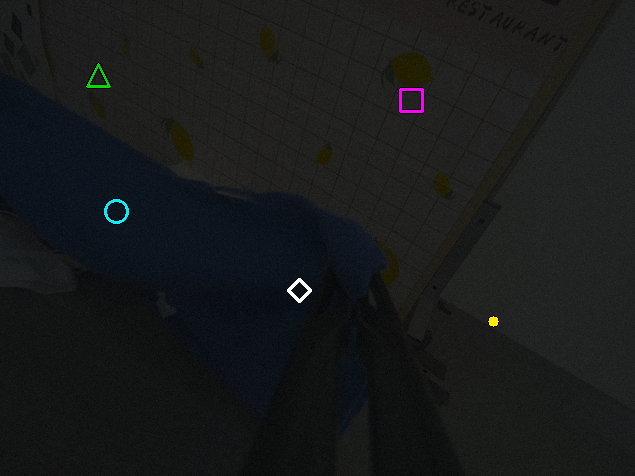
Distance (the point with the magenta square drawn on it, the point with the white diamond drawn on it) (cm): 50.5
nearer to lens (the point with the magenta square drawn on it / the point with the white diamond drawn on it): point with the white diamond drawn on it
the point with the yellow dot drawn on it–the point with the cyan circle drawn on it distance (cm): 87.5
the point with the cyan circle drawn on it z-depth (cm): 17.0
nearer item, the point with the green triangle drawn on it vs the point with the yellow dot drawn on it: point with the yellow dot drawn on it
